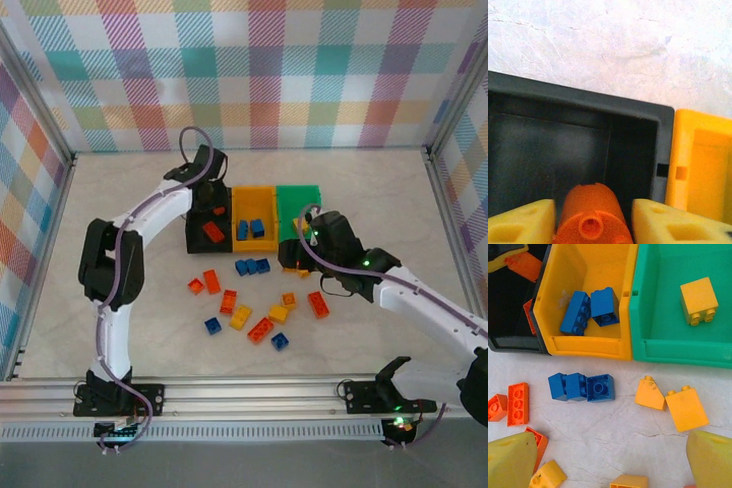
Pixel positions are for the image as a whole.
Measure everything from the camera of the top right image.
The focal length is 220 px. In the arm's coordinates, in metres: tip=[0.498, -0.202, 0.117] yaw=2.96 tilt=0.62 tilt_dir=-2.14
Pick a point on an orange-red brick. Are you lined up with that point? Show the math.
Orange-red brick: at (592, 225)
Where the gripper would land, going straight down: (593, 210)
Error right in the picture ≈ -0.002 m
Error up in the picture ≈ -0.003 m
Picture right, in the arm's axes = (cos(yaw), sin(yaw)) = (cos(2.96), sin(2.96)) = (-0.984, 0.181)
Picture up, in the arm's axes = (-sin(yaw), cos(yaw)) = (-0.181, -0.984)
Move = error right × picture right + error up × picture up = -0.002 × (-0.984, 0.181) + (-0.003) × (-0.181, -0.984) = (0.003, 0.003) m
Goal = tip + move = (0.498, -0.202) + (0.003, 0.003) = (0.501, -0.199) m
Distance to move = √(0.003² + 0.003²) = 0.004 m
Lined up (within 0.02 m)? 0.004 < 0.02, so yes
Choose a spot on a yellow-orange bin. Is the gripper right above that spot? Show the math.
Yellow-orange bin: at (707, 160)
Where the gripper would land, going straight down: (593, 210)
Error right in the picture ≈ 0.134 m
Error up in the picture ≈ 0.017 m
Picture right, in the arm's axes = (cos(yaw), sin(yaw)) = (cos(2.96), sin(2.96)) = (-0.984, 0.181)
Picture up, in the arm's axes = (-sin(yaw), cos(yaw)) = (-0.181, -0.984)
Move = error right × picture right + error up × picture up = 0.134 × (-0.984, 0.181) + 0.017 × (-0.181, -0.984) = (-0.135, 0.008) m
Goal = tip + move = (0.498, -0.202) + (-0.135, 0.008) = (0.363, -0.194) m
Distance to move = √((-0.135)² + 0.008²) = 0.135 m
Lined up (within 0.02 m)? 0.135 ≥ 0.02, so no
